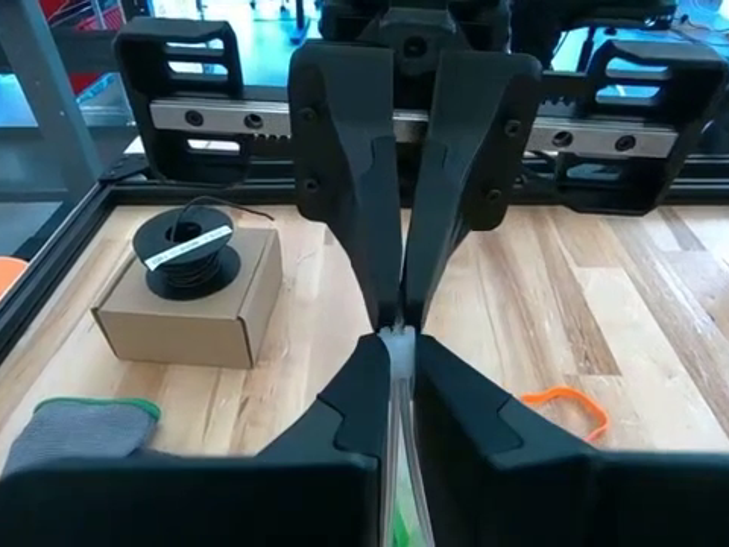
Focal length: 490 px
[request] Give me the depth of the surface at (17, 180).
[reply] 144.1 cm.
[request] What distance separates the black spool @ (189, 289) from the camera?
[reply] 33.2 cm.
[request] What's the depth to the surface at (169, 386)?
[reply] 33.8 cm.
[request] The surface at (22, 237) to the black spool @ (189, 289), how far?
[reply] 194.5 cm.
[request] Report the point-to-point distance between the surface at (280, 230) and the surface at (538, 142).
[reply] 34.9 cm.
